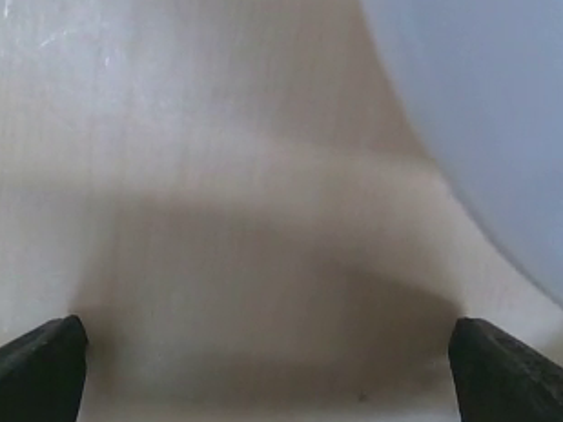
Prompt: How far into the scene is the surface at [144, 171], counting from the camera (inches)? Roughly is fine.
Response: 6 inches

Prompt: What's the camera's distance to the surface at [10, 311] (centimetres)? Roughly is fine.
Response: 15 centimetres

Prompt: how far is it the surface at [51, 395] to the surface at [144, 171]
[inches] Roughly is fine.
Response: 2 inches

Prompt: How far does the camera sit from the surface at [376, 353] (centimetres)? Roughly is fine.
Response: 15 centimetres

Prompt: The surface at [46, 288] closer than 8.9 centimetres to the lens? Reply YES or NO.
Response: NO

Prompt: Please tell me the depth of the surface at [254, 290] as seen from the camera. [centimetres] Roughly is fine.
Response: 15 centimetres

